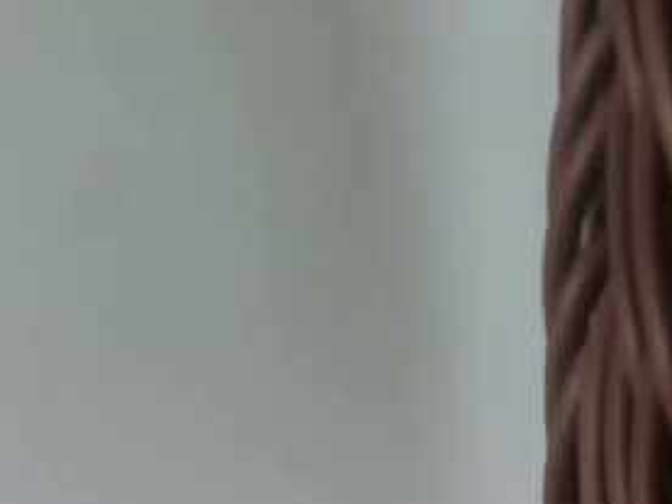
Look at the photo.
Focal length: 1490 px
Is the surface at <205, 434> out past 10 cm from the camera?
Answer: Yes.
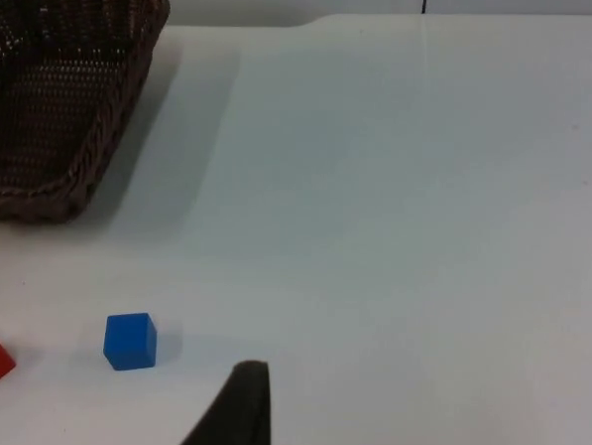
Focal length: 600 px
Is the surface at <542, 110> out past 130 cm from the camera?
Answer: No.
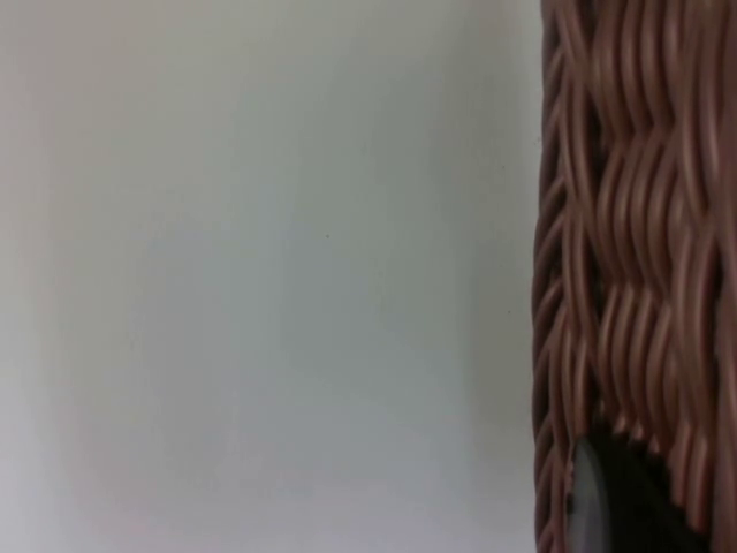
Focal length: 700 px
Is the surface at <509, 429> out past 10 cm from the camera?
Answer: Yes.
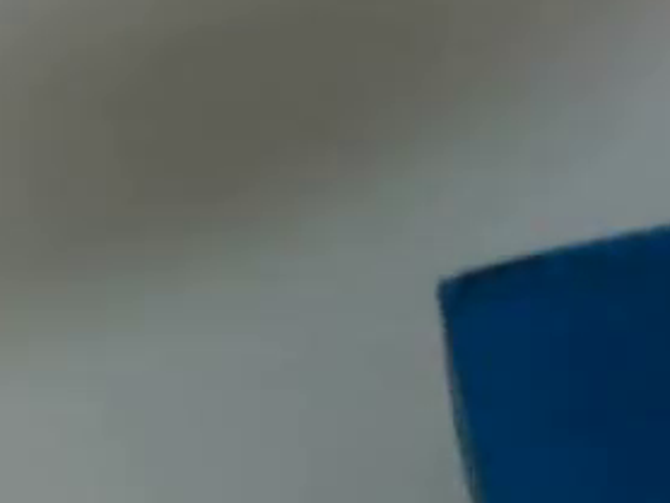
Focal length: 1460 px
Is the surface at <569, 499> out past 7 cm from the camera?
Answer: Yes.
